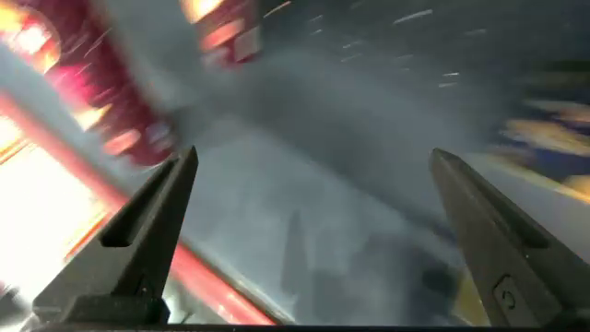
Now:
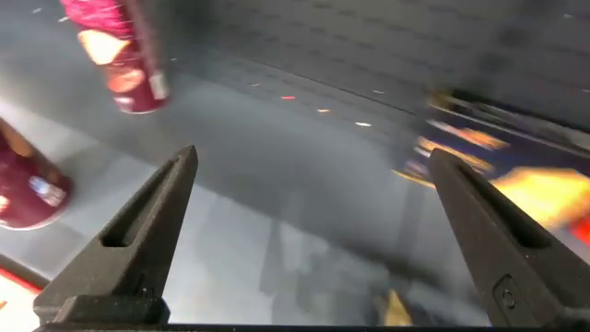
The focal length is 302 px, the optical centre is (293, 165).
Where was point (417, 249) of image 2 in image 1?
hidden
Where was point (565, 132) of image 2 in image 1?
out of view
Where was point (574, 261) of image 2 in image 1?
on the gripper
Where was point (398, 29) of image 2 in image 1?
out of view
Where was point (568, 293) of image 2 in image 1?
on the gripper
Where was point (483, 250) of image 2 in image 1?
on the gripper
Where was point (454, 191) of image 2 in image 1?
on the gripper
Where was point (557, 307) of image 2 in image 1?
on the gripper
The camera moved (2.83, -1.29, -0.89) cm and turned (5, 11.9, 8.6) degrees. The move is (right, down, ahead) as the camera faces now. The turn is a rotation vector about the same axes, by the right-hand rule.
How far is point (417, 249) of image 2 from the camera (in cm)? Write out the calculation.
In image 1: hidden, so can't triangulate
Estimated depth ≈ 31.8 cm
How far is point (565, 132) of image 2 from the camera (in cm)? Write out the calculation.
In image 1: out of view, so can't triangulate
Estimated depth ≈ 27.5 cm
